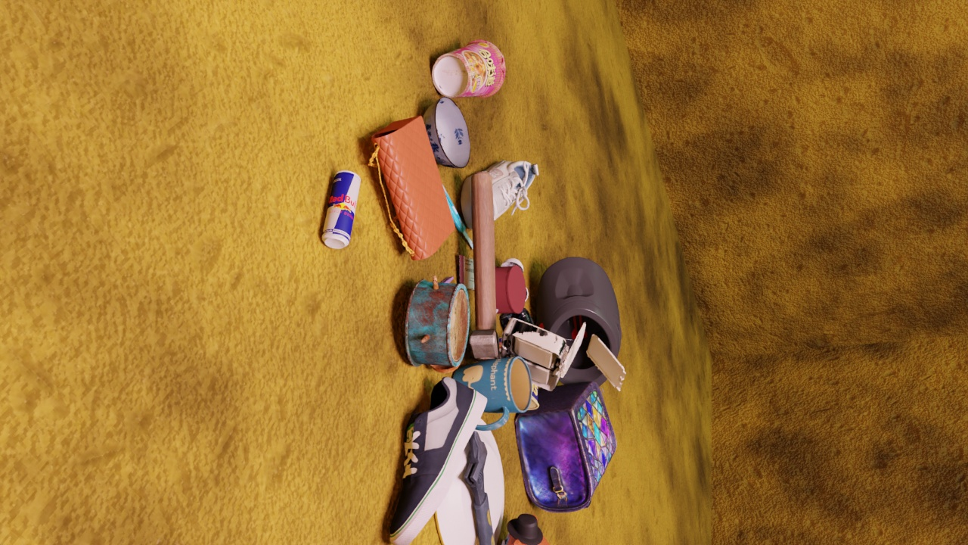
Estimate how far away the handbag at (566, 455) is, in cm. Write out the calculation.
Opposite edges: (565, 384), (565, 512)
Physical size parallel to the image plane ≈ 23.8 cm
Size in pixels = 512 − 384 = 128 px
Focal length ≈ 690 px
Depth = focal length × physical size / size in pixels = 690 × 23.8 / 128 = 128.3 cm
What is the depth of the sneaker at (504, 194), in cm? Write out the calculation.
Opposite edges: (459, 201), (538, 173)
Physical size parallel to the image plane ≈ 14.8 cm
Size in pixels = √((538 − 459)² + (201 − 173)²) = 84 px
Depth = focal length × physical size / size in pixels = 690 × 14.8 / 84 = 121.6 cm
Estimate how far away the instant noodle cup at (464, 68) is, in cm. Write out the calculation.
Opposite edges: (431, 69), (506, 69)
Physical size parallel to the image plane ≈ 12.5 cm
Size in pixels = 506 − 431 = 75 px
Depth = focal length × physical size / size in pixels = 690 × 12.5 / 75 = 115.0 cm
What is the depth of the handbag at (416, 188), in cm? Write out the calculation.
Opposite edges: (389, 123), (430, 256)
Physical size parallel to the image plane ≈ 19.1 cm
Size in pixels = √((430 − 389)² + (256 − 123)²) = 139 px
Depth = focal length × physical size / size in pixels = 690 × 19.1 / 139 = 94.8 cm
